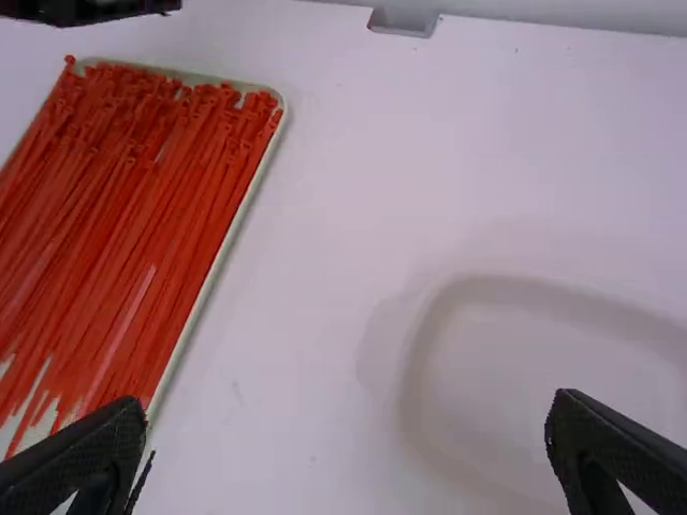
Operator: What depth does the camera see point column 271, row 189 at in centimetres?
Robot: 36.0
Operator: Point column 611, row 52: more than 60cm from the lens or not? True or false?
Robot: false
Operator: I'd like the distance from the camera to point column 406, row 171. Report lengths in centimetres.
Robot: 34.5
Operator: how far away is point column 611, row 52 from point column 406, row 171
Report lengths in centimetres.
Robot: 20.4
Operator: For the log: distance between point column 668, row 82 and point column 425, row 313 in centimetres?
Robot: 27.3
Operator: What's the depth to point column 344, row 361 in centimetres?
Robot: 30.1
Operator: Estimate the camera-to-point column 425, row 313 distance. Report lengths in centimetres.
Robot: 30.2
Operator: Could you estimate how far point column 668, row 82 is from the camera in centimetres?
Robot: 33.5
